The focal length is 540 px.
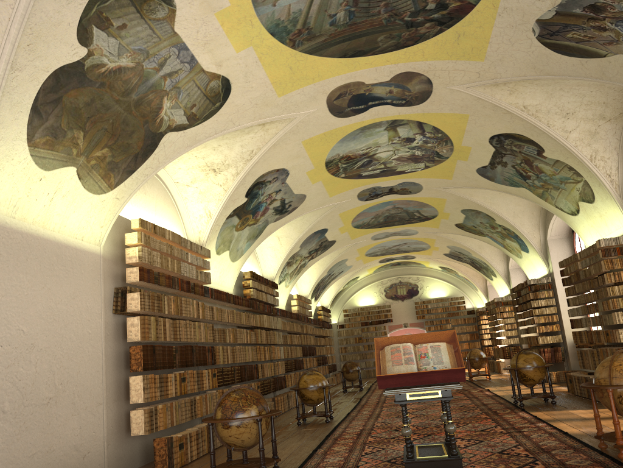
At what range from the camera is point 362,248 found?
29.6 meters

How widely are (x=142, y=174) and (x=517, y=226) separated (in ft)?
49.2

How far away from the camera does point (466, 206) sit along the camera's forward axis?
21.2 metres

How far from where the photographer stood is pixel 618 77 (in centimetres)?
967

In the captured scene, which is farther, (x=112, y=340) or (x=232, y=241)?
(x=232, y=241)

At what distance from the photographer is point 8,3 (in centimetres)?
642

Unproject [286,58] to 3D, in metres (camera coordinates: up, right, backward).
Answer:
(3.51, -0.48, -10.18)

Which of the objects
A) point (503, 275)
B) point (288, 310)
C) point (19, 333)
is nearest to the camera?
point (19, 333)

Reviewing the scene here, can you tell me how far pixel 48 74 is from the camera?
737cm

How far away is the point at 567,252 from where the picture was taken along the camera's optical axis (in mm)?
20276

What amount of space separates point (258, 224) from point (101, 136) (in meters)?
8.48

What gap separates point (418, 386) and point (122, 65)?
6514 mm

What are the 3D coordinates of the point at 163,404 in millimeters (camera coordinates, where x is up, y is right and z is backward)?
(-3148, -2916, -10661)

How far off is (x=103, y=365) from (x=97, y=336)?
0.54 m

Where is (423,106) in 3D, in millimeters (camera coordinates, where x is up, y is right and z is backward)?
(3351, 2706, -13075)

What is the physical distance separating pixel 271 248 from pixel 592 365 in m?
12.1

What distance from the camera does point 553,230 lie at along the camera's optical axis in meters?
20.2

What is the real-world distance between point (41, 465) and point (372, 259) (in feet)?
89.7

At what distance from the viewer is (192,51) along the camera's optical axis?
29.1 ft

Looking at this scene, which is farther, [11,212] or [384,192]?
[384,192]

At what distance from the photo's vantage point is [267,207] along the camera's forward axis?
16.7 meters

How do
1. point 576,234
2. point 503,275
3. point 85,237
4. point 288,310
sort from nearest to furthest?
point 85,237 → point 576,234 → point 288,310 → point 503,275

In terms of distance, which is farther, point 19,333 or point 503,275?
point 503,275
